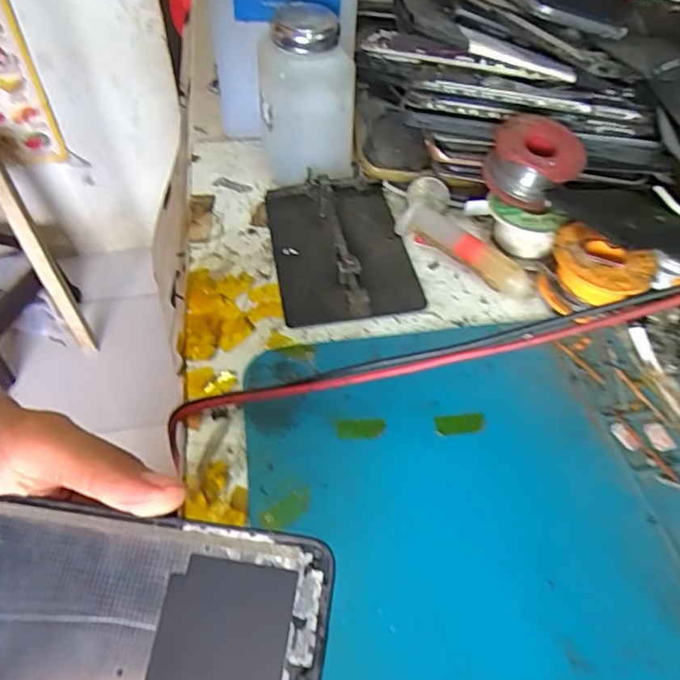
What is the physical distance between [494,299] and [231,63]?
25.6cm

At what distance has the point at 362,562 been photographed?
0.22 meters

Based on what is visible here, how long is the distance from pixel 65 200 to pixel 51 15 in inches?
19.22

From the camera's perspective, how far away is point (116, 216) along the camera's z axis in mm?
1589

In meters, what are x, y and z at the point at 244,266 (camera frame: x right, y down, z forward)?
(-0.056, -0.044, 0.326)

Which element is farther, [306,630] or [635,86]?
[635,86]

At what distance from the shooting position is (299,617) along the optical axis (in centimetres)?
16.3

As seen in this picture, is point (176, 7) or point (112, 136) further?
point (112, 136)

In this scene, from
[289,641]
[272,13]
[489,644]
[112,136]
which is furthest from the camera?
[112,136]

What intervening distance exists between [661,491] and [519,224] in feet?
0.51

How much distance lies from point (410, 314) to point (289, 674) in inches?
7.41

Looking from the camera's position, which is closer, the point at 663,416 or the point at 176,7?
the point at 663,416

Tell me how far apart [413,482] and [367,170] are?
0.701 ft

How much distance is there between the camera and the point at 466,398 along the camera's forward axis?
27.1 centimetres

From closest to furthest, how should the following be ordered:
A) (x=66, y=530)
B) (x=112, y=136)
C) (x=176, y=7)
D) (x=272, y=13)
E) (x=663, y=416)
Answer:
(x=66, y=530)
(x=663, y=416)
(x=272, y=13)
(x=176, y=7)
(x=112, y=136)

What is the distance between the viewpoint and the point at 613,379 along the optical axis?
27.9cm

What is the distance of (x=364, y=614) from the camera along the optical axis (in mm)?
212

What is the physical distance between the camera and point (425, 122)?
1.160ft

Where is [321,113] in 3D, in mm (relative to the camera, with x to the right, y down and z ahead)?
(-11, -139, 333)

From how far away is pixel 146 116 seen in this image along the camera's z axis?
141.1cm

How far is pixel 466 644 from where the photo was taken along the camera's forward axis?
20.9 centimetres

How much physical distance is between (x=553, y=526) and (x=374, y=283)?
0.15 m

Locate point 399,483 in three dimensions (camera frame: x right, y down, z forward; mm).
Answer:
(26, 62, 245)
